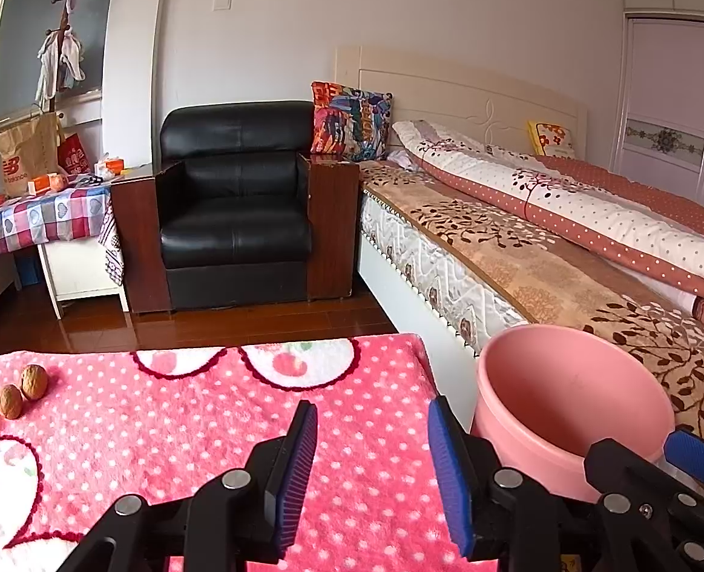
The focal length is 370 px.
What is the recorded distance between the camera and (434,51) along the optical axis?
177.3 centimetres

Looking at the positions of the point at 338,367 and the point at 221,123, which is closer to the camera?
the point at 338,367

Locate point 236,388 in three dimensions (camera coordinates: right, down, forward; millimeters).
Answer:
(-110, 95, 331)

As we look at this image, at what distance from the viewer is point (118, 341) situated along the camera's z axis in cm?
118.0

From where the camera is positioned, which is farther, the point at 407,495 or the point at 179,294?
the point at 179,294

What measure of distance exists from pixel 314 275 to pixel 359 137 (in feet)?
2.35

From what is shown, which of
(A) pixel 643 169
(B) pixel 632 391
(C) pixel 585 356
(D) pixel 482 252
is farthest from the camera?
(A) pixel 643 169

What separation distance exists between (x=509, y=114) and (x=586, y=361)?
6.658 ft

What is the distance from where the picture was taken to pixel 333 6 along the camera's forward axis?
1570mm

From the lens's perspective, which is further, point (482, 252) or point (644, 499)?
point (482, 252)

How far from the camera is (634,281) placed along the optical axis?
0.58 m

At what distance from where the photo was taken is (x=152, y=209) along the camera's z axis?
3.773 feet

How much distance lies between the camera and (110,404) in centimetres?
28.8

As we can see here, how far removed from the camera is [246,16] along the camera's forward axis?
4.915 feet

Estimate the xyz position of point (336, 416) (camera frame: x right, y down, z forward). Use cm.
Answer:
(-1.4, 11.3, 31.1)

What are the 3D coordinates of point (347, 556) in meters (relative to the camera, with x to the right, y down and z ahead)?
(-0.005, 0.172, 0.193)

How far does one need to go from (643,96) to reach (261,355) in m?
3.28

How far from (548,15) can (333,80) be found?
1.62m

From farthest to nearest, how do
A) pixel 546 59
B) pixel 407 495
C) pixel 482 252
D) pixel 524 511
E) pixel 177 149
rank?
pixel 546 59 → pixel 177 149 → pixel 482 252 → pixel 407 495 → pixel 524 511

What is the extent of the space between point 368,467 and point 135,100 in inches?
76.73

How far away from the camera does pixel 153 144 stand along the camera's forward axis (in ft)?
5.32

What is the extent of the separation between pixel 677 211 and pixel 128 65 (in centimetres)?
258.1

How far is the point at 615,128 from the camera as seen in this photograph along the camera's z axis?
223.1 centimetres
